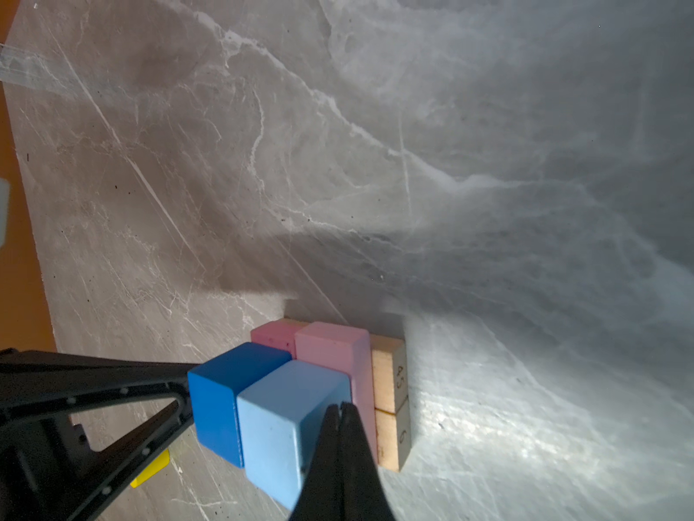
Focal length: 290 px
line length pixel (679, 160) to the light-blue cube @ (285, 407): 13 cm.
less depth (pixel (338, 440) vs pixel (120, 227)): Pixel (338, 440).
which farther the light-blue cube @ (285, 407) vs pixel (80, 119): Pixel (80, 119).
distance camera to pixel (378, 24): 11 cm.
